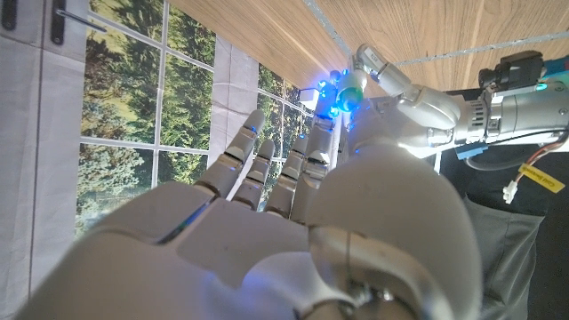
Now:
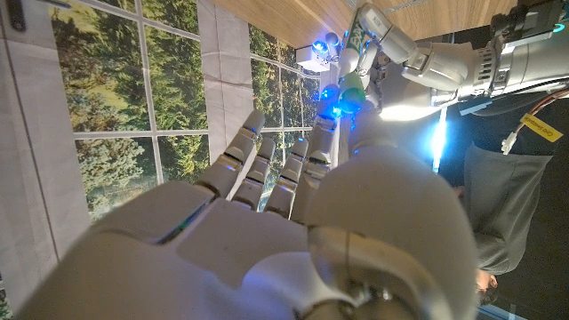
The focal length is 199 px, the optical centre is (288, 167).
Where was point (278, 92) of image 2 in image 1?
[280, 125]
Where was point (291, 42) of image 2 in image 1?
[296, 83]
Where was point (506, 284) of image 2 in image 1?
out of view
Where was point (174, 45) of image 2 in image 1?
[190, 73]
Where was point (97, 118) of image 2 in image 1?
[106, 126]
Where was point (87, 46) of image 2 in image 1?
[112, 64]
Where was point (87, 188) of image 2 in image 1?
[80, 191]
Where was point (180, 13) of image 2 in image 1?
[199, 48]
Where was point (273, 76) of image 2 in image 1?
[276, 110]
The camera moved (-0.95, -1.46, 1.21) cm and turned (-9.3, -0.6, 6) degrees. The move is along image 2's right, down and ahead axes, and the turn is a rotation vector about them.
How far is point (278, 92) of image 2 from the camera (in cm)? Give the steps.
Same point in image 1: (280, 125)
Lens distortion: small, but non-square pixels can throw off triangulation
Depth by eye ≈ 68.5 cm
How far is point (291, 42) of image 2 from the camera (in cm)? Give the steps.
Same point in image 1: (296, 83)
Lens distortion: small, but non-square pixels can throw off triangulation
Depth by eye ≈ 67.7 cm
